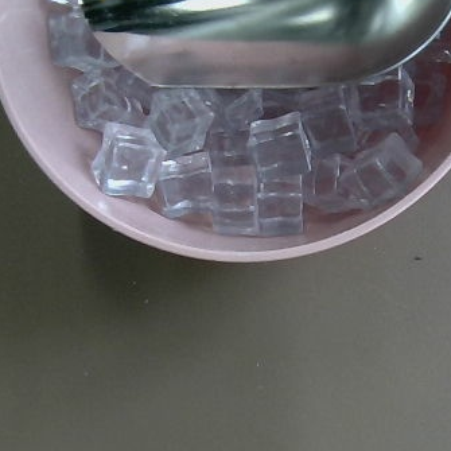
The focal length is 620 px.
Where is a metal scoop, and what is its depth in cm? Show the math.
Position in the image: (271, 7)
Edge pixels: (89, 28), (440, 28)
Size in pixels = 440 − 89 = 351 px
Real size ≈ 13.6 cm
Distance = focal length × real size / size in pixels = 620 × 13.6 / 351 = 24.0 cm
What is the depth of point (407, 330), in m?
0.319
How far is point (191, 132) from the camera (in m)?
0.267
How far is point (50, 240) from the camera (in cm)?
33.1
